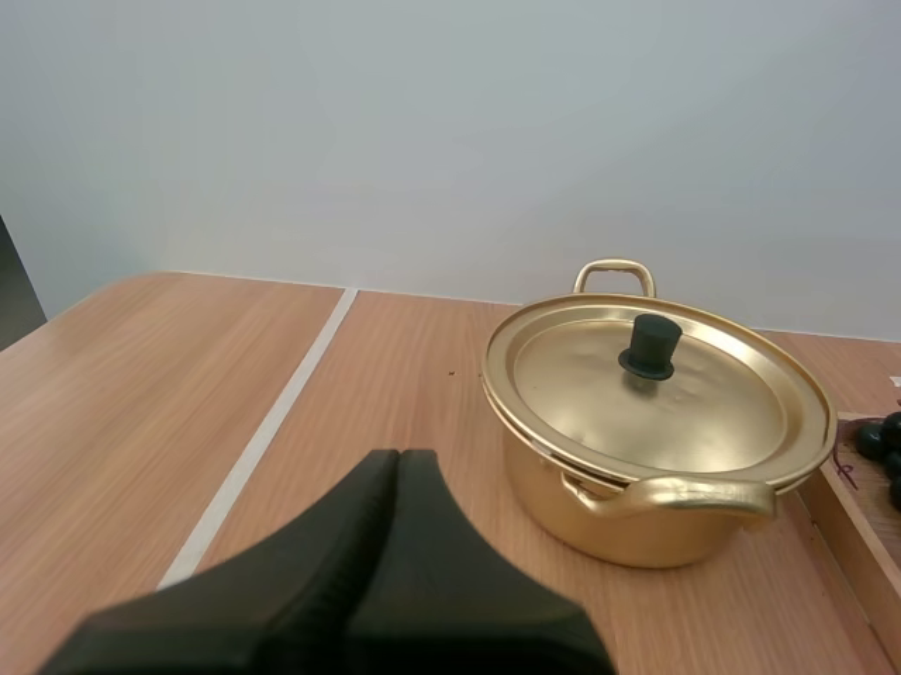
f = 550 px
Give me the width of the black knob located at (x=655, y=333), please. -> Around 20 millimetres, I'd say.
how long is the thing, the black knob located at (x=655, y=333) -> Around 31 millimetres, longest side.
How far is the lid located at (x=589, y=386) away from the black knob located at (x=655, y=333)? -> The distance is about 40 millimetres.
From this vantage point, how far off is the lid located at (x=589, y=386)? -> It's about 266 millimetres away.
